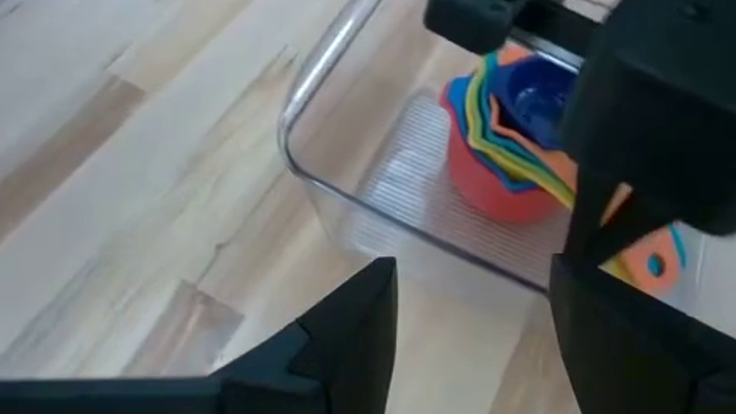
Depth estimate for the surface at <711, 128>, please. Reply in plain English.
The distance between the lens and the surface at <711, 128> is 9.3 centimetres.
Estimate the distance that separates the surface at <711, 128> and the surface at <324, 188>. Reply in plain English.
The segment joining the surface at <711, 128> and the surface at <324, 188> has a length of 23.3 centimetres.
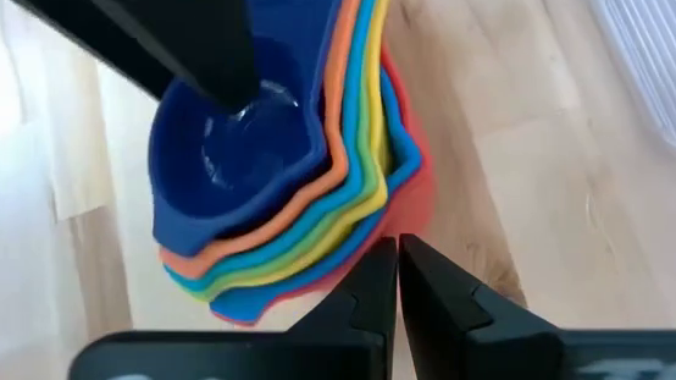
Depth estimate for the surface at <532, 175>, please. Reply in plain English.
The distance between the lens and the surface at <532, 175> is 15.0 centimetres.
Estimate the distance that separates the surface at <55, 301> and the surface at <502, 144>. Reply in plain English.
The segment joining the surface at <55, 301> and the surface at <502, 144> has a length of 23.5 centimetres.
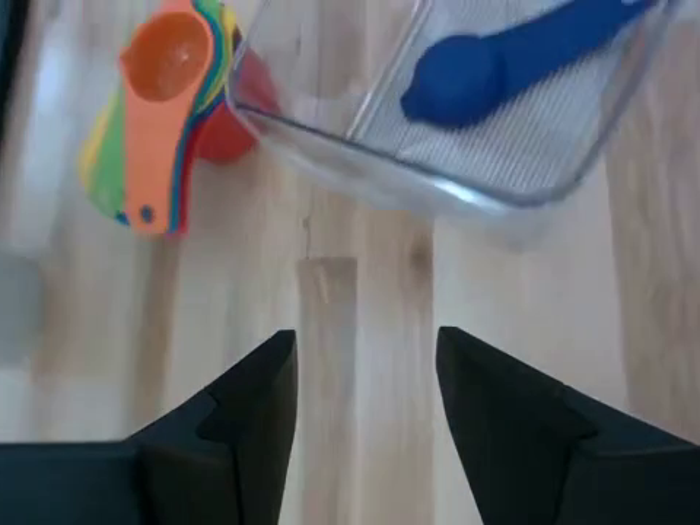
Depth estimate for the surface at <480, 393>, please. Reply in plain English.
The distance between the lens and the surface at <480, 393> is 8.3 centimetres.
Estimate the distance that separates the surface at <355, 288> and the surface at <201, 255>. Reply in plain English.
The segment joining the surface at <355, 288> and the surface at <201, 255> has a length of 11.3 centimetres.
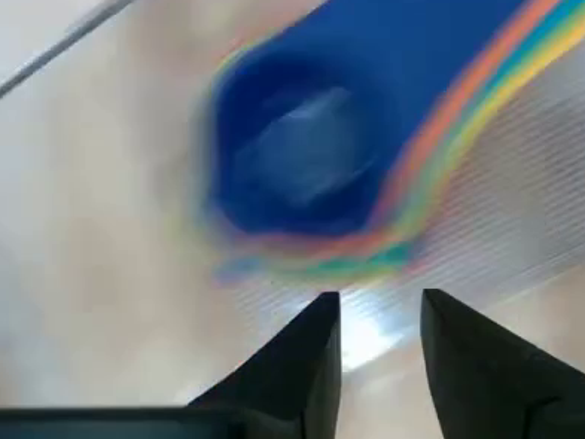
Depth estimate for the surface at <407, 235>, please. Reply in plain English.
The distance between the lens and the surface at <407, 235> is 20.6 centimetres.
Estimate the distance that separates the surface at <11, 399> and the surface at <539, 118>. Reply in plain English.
The segment joining the surface at <11, 399> and the surface at <539, 118> has a length of 28.8 centimetres.
